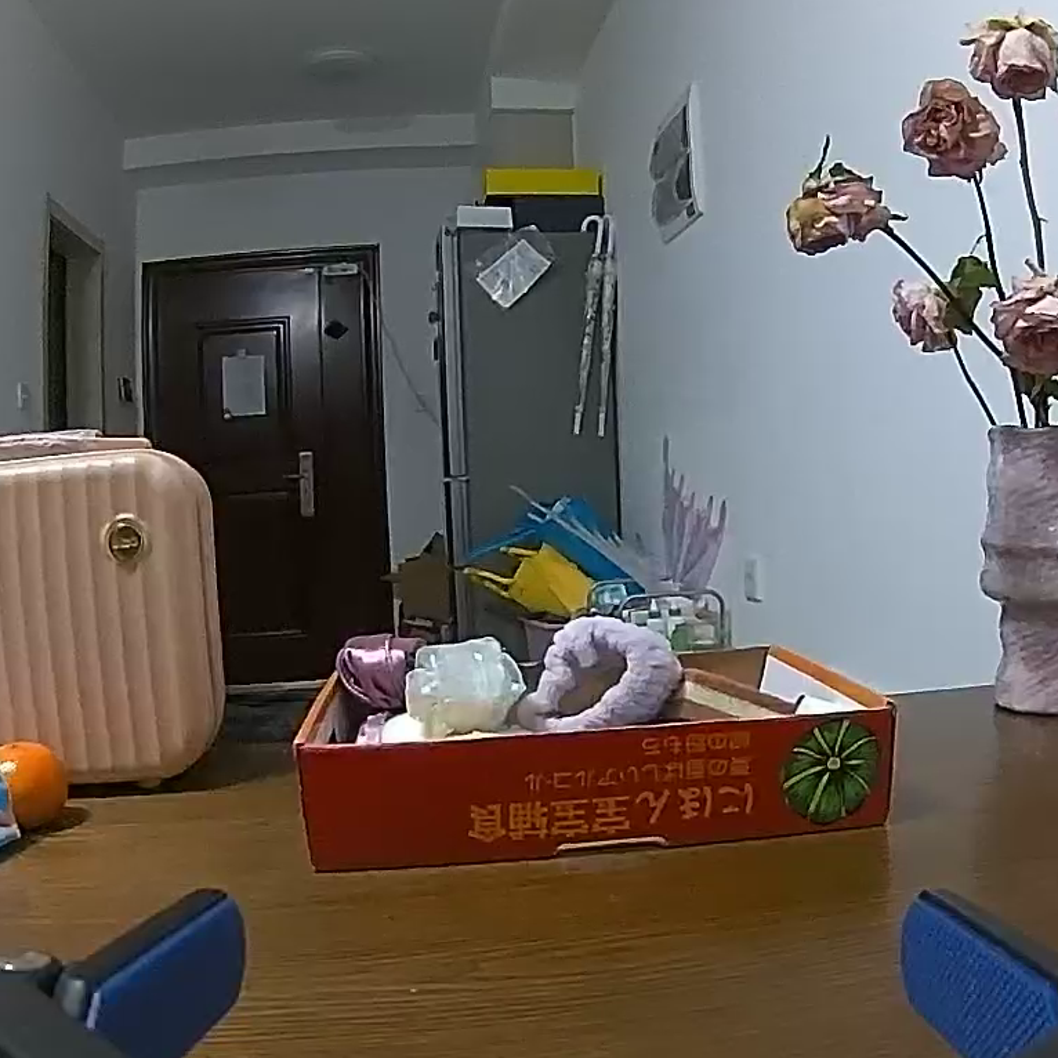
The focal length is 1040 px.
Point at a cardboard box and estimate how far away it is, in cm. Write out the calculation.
Position in the image: (508, 797)
Edge pixels: (299, 777), (893, 735)
Span in pixels = √((893 - 299)² + (777 - 735)²) = 595 px
Actual span ≈ 31.6 cm
Distance = focal length × actual span / span in pixels = 1040 × 31.6 / 595 = 55.2 cm
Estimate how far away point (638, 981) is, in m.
0.40
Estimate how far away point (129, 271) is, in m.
4.28
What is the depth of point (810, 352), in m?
1.77
